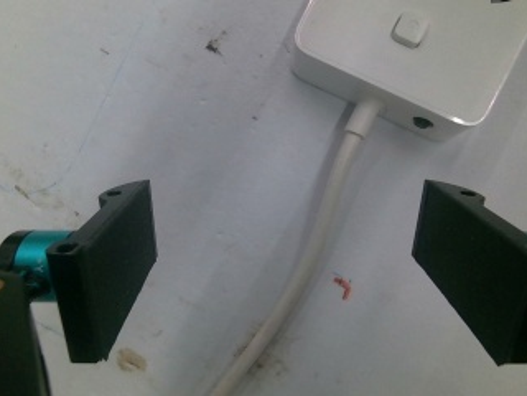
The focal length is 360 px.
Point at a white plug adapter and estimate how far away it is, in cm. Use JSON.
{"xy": [419, 53], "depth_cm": 14.3}
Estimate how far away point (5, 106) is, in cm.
19.1
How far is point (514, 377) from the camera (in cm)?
16.1
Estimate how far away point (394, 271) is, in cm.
16.8
